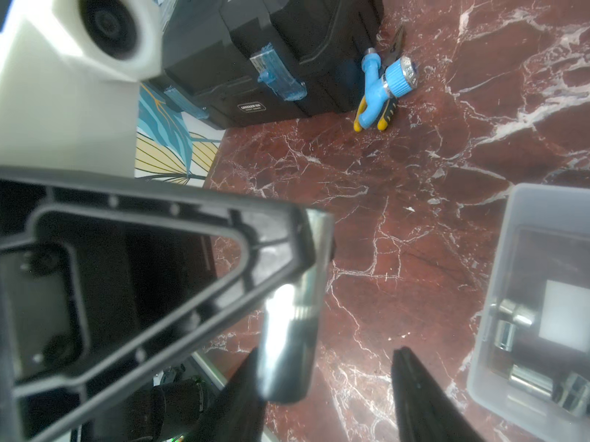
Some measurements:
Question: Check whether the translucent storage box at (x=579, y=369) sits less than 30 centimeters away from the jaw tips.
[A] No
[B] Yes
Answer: B

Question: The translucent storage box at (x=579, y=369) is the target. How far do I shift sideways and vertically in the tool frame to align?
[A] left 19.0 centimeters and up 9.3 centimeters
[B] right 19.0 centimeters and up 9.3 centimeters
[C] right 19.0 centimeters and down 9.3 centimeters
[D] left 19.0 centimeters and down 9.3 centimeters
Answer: C

